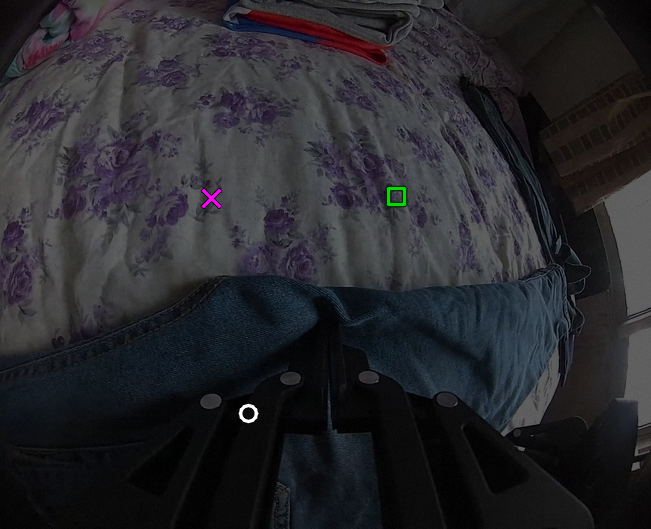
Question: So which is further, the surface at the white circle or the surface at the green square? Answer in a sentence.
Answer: Of the pair the surface at the white circle and the surface at the green square, the one farther out is the surface at the green square.

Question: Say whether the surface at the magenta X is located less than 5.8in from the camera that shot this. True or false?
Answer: True

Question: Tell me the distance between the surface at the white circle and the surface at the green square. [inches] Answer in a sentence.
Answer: As the crow flies, the surface at the white circle to the surface at the green square is 6.1in.

